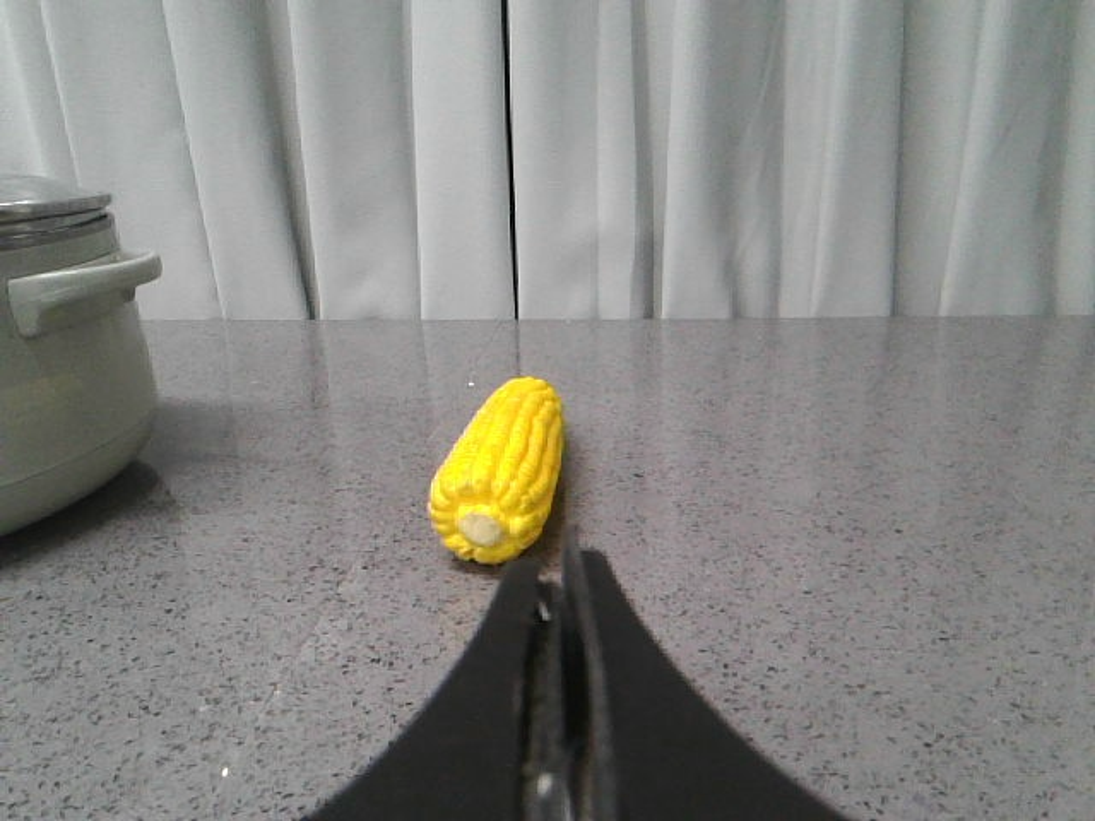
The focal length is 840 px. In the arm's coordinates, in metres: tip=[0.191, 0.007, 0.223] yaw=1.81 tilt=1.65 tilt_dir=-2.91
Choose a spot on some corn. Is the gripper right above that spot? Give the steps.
Corn: at (502, 467)
Spot straight below the gripper: below the picture
Error right in the picture ~ -0.026 m
Error up in the picture ~ 0.227 m
Picture right, in the arm's axes = (cos(yaw), sin(yaw)) = (cos(1.81), sin(1.81)) = (-0.237, 0.972)
Picture up, in the arm's axes = (-sin(yaw), cos(yaw)) = (-0.972, -0.237)
Move = error right * picture right + error up * picture up = -0.026 * (-0.237, 0.972) + 0.227 * (-0.972, -0.237) = (-0.214, -0.079) m
Target = tip + move = (0.191, 0.007) + (-0.214, -0.079) = (-0.023, -0.072) m
Distance to move = sqrt((-0.214)**2 + (-0.079)**2) = 0.228 m
Lined up (within 0.02 m)? 0.228 >= 0.02, so no
